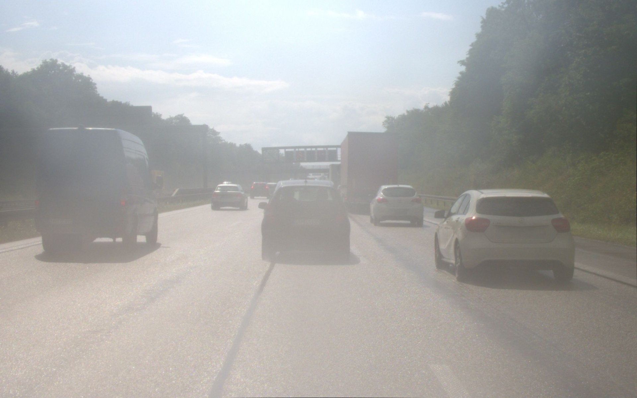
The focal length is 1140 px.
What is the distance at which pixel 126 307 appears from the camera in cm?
1376

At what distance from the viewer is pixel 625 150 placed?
58920 mm

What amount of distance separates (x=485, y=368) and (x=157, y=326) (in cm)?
400

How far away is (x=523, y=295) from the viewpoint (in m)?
16.0

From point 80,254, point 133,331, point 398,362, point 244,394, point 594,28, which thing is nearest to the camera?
point 244,394

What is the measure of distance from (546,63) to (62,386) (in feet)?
231

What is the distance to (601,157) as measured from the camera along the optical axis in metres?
60.4

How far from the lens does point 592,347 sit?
10.5 m

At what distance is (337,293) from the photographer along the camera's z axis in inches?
613

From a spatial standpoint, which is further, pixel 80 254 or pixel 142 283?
pixel 80 254

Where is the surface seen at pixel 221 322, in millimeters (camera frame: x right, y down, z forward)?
(-1034, 1382, 12420)

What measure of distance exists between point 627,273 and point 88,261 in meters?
9.82

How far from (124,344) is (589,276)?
1032 centimetres

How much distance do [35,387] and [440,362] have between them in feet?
10.8

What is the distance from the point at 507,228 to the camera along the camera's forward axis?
16472 millimetres

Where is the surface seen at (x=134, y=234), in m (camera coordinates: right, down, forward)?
(-3.70, 0.81, 23.14)

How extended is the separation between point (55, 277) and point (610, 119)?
135 feet

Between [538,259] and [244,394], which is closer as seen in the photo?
[244,394]

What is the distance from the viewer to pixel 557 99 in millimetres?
65052

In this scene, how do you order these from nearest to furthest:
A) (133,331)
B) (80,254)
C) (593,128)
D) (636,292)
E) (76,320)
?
(133,331), (76,320), (636,292), (80,254), (593,128)

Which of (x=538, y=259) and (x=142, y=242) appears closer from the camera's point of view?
(x=538, y=259)

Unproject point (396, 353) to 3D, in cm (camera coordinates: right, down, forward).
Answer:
(72, 141, 1016)

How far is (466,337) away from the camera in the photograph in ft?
36.3
